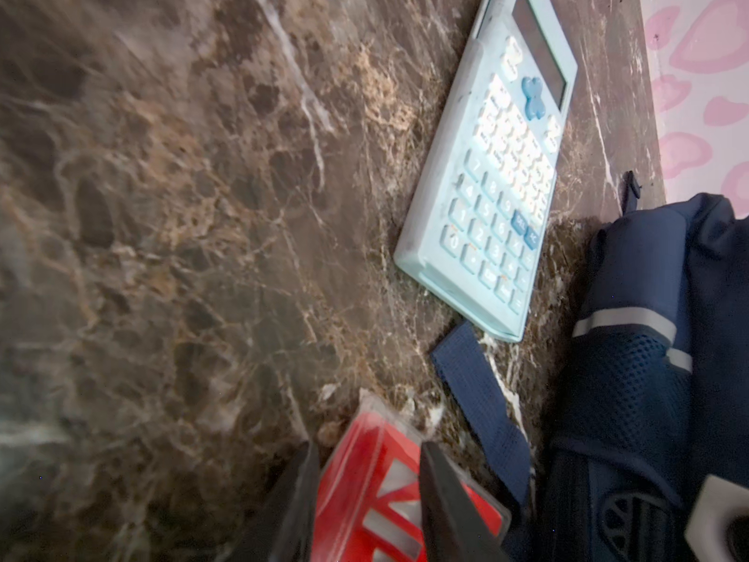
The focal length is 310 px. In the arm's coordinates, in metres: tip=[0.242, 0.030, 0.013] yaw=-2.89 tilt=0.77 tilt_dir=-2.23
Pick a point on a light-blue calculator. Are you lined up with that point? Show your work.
Light-blue calculator: at (468, 244)
Spot straight below the gripper: (343, 447)
Error right in the picture ≈ 0.051 m
Error up in the picture ≈ 0.063 m
Picture right, in the arm's axes = (cos(yaw), sin(yaw)) = (cos(-2.89), sin(-2.89)) = (-0.969, -0.249)
Picture up, in the arm's axes = (-sin(yaw), cos(yaw)) = (0.249, -0.969)
Move = error right × picture right + error up × picture up = 0.051 × (-0.969, -0.249) + 0.063 × (0.249, -0.969) = (-0.034, -0.074) m
New position = tip + move = (0.242, 0.030) + (-0.034, -0.074) = (0.208, -0.044) m
Length of the move = √((-0.034)² + (-0.074)²) = 0.081 m
Lined up (within 0.02 m)? 0.081 ≥ 0.02, so no
